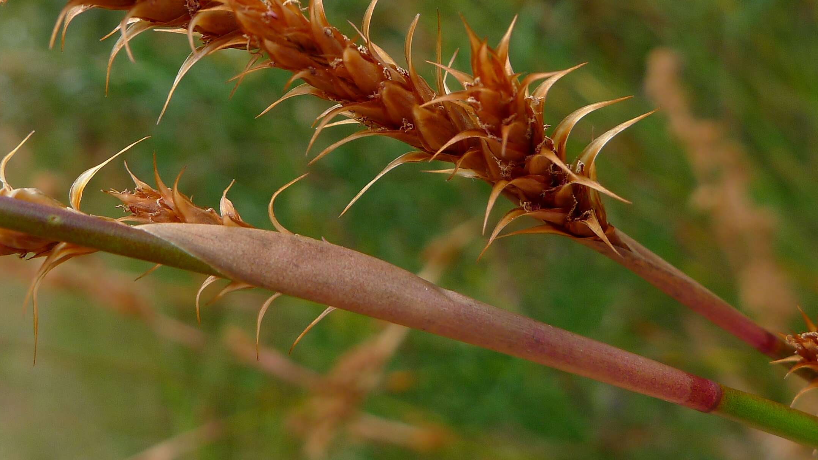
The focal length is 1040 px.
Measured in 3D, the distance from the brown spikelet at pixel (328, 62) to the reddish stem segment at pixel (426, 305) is 0.014 m.
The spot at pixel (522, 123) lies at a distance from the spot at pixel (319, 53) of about 0.012 m.
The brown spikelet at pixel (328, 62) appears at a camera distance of 0.057 m.
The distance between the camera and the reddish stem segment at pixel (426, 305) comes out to 0.053 m.
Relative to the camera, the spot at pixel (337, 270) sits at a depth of 0.053 m.
